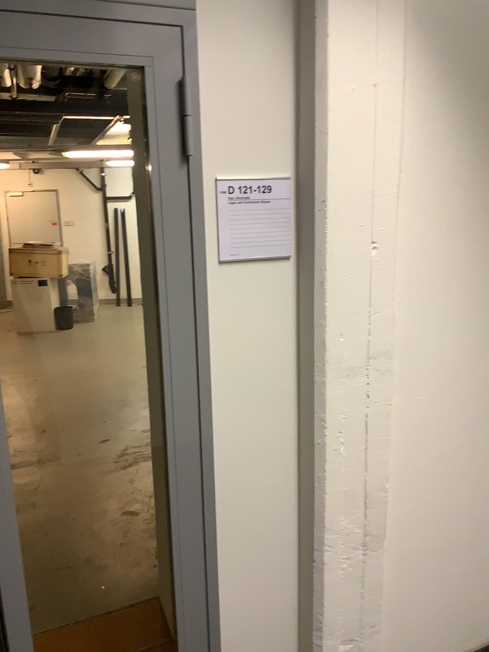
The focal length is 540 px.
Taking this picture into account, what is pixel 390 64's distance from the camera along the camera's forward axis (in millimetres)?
1390

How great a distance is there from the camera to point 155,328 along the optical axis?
1917 millimetres

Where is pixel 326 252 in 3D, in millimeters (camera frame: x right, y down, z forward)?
(216, -175, 1419)

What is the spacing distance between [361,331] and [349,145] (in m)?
0.50

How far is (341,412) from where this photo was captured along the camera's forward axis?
1.53 meters

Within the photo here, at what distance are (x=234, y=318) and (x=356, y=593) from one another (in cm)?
97

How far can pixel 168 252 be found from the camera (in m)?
1.39

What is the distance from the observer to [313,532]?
5.31 ft

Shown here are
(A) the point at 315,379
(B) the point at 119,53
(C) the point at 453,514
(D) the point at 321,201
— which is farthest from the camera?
(C) the point at 453,514

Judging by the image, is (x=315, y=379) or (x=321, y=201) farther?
(x=315, y=379)

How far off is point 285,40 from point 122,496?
314 centimetres

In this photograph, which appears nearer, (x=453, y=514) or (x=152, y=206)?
(x=152, y=206)

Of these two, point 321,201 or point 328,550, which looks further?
point 328,550

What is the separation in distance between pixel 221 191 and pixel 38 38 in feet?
1.74

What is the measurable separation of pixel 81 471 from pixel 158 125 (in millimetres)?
3306

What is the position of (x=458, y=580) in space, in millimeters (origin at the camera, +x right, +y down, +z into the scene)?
(754, 918, 1899)

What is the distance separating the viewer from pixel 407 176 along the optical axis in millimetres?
1492

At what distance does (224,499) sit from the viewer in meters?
1.59

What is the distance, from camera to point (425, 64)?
4.75ft

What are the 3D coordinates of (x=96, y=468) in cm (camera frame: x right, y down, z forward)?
(-110, 113, 408)

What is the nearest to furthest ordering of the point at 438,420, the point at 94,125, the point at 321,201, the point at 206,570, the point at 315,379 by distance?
the point at 321,201
the point at 315,379
the point at 206,570
the point at 438,420
the point at 94,125

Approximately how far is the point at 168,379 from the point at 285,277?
43cm

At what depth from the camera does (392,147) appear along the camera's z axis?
144 centimetres
